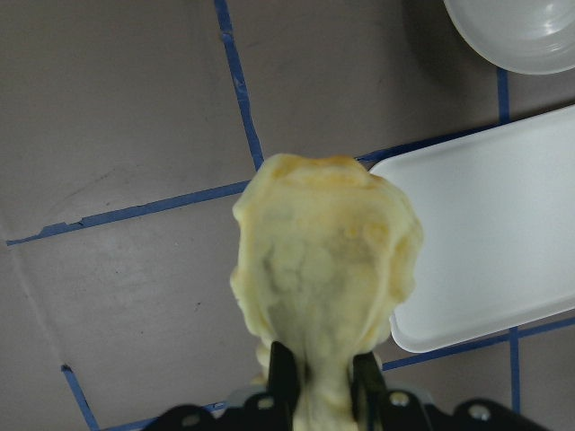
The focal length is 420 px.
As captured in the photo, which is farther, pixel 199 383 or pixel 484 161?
pixel 199 383

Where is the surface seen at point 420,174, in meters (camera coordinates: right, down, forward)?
(0.127, -0.039, 0.402)

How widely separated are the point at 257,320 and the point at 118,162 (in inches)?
10.82

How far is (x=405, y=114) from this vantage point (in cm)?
38.6

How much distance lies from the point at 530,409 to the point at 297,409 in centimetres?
49.7

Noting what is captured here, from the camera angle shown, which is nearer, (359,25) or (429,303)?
(359,25)

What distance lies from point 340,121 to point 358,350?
0.895 ft

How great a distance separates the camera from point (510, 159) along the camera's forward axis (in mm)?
405

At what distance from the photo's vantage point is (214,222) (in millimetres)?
401

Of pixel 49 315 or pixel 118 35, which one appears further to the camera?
pixel 49 315

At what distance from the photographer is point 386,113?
384 mm

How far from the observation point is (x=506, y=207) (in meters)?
0.421

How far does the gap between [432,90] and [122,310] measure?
0.367 metres

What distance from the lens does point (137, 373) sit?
17.49 inches

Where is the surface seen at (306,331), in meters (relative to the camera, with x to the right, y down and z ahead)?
(0.006, 0.041, 0.148)

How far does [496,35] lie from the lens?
363 mm

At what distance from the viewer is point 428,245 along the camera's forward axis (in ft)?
1.396

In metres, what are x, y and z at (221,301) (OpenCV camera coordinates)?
(-0.069, 0.088, 0.426)

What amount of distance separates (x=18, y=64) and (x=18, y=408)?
13.95 inches

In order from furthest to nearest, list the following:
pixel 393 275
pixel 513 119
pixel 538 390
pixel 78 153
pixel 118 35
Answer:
pixel 538 390 > pixel 513 119 > pixel 78 153 > pixel 118 35 > pixel 393 275

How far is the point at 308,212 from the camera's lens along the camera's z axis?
161 mm

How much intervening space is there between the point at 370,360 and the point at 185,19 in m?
0.316

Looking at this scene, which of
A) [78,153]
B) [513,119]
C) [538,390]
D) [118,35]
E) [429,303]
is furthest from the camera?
[538,390]
